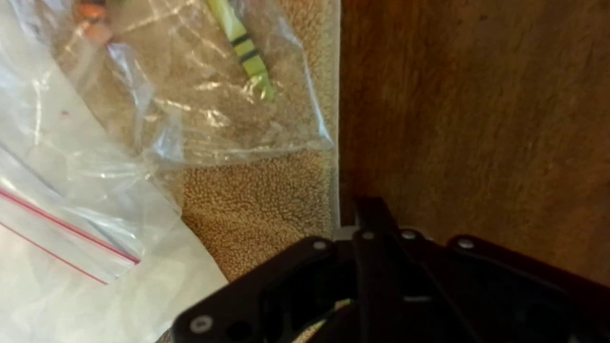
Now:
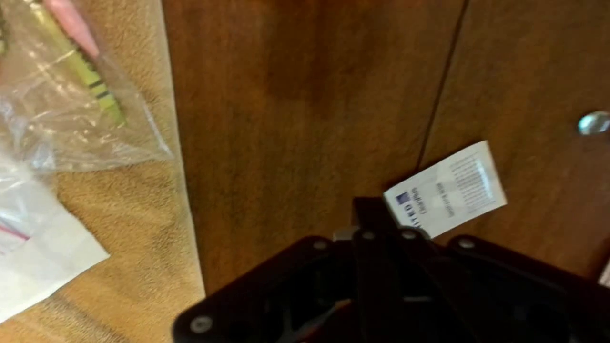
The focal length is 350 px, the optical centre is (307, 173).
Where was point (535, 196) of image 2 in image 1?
out of view
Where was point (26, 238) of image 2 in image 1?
[136, 261]
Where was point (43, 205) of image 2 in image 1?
[159, 215]
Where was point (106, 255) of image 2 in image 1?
hidden
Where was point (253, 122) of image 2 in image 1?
[444, 93]
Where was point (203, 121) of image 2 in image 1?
[375, 93]
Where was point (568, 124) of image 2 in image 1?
out of view
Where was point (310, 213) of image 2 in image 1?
[504, 227]
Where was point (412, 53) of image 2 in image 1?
out of view
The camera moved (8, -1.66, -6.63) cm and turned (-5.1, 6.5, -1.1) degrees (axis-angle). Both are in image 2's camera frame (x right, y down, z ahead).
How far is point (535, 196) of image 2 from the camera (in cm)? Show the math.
In image 1: out of view, so can't triangulate
Depth ≈ 27.4 cm
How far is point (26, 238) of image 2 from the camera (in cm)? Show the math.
In image 1: (136, 261)
Lens distortion: small
Without the rotation = (136, 261) rotated by (5.1, -6.5, 1.1) degrees = (86, 229)
Shift in x = 86 − 26 = 60 px
Pixels from centre = 86 − 307 = -221 px
Depth = (focal length × move right − pixels from centre × move ahead) ÷ shift = (350 × 8 − (-221) × (-6.63)) ÷ 60 = (2800 − 1465.23) ÷ 60 = 1334.77 ÷ 60 = 22.2 cm
